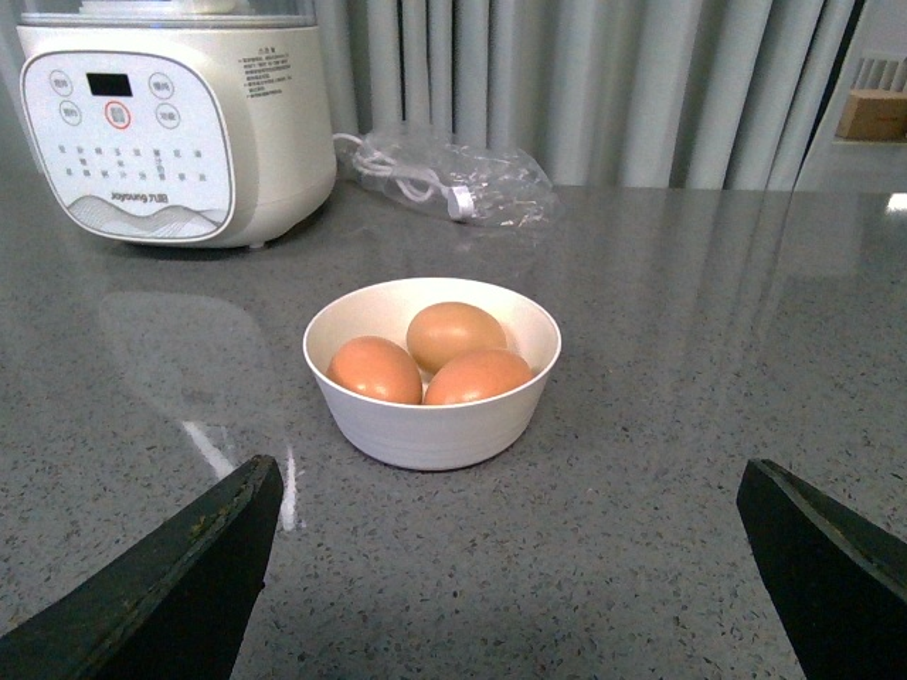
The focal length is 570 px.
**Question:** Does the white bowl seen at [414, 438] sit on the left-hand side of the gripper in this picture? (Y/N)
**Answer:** Y

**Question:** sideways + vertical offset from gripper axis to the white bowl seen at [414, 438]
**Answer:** left: 1.0 inches and down: 3.0 inches

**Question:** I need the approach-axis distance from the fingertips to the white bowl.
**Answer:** 4.1 inches

